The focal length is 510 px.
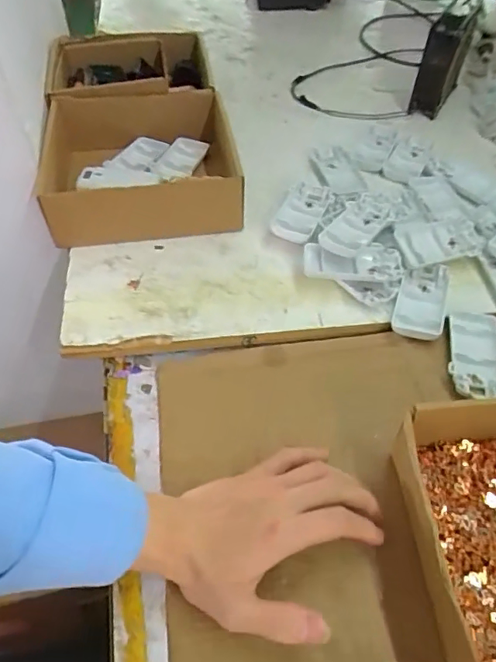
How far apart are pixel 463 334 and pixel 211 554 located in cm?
30.4

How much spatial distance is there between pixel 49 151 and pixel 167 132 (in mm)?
154

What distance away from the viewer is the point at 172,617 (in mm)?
343

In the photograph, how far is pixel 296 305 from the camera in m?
0.50

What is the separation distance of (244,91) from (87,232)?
1.394 ft

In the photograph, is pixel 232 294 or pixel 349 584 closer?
pixel 349 584

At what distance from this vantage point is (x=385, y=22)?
3.129ft

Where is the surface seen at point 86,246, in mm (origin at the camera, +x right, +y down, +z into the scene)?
(-173, -91, 544)

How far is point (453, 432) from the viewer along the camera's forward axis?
388 mm

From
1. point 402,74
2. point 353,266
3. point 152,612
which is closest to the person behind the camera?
point 152,612

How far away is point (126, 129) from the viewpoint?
2.081ft

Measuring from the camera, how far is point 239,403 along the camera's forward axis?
17.99 inches

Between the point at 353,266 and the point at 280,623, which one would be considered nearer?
the point at 280,623

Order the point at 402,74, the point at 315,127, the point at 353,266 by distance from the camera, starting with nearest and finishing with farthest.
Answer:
the point at 353,266 → the point at 315,127 → the point at 402,74

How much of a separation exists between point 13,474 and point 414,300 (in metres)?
0.39

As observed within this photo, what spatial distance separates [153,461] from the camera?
1.398ft

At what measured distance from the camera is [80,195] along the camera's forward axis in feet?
1.65

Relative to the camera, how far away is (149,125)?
633mm

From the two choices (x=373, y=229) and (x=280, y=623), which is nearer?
(x=280, y=623)

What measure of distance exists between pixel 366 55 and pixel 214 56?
0.819 feet

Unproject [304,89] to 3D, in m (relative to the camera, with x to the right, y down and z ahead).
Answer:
(0.087, -0.371, 0.781)

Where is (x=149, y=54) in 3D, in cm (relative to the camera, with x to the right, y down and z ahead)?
(-13.2, -36.8, 67.7)

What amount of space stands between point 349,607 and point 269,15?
3.094 feet
